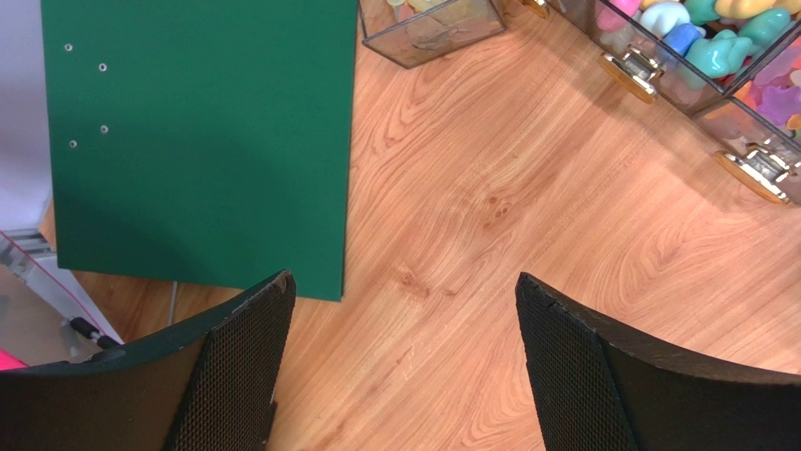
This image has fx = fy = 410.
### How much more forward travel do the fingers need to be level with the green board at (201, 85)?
0.233 meters.

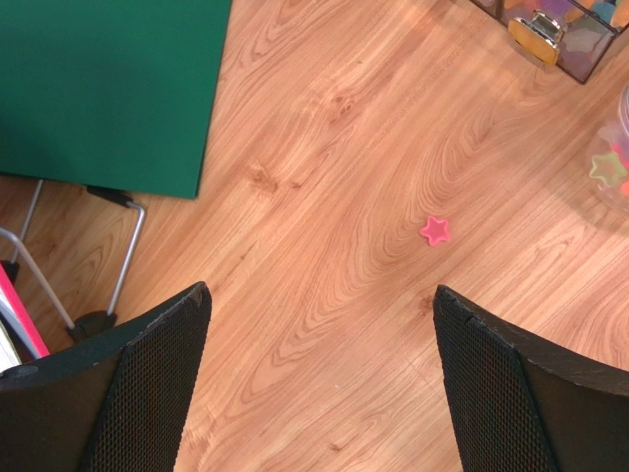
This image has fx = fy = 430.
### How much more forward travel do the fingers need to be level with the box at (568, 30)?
0.178 meters.

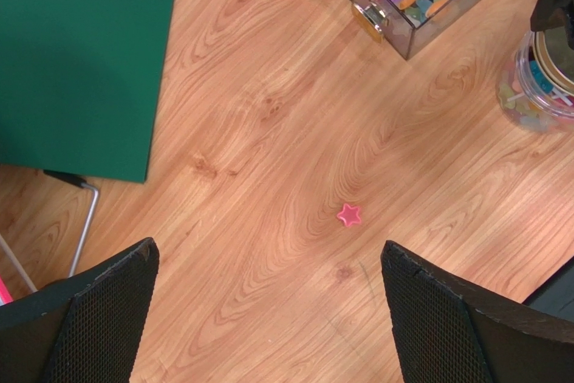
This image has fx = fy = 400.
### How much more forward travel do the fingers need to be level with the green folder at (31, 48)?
0.301 meters.

